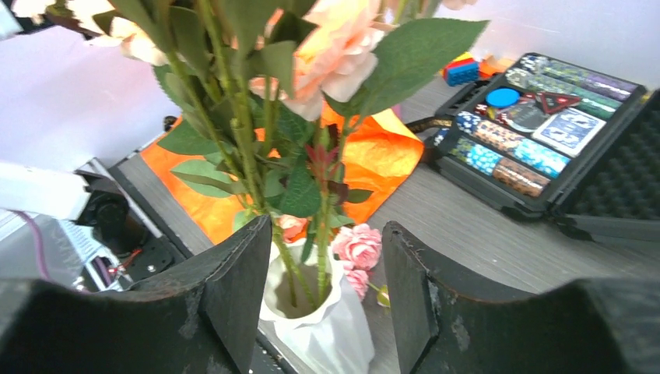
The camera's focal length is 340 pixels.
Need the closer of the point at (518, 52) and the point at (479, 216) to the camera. point at (479, 216)
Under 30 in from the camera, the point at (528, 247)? Yes.
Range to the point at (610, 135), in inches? 19.8
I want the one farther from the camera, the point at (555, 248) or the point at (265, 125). point at (555, 248)
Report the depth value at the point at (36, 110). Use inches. 26.2
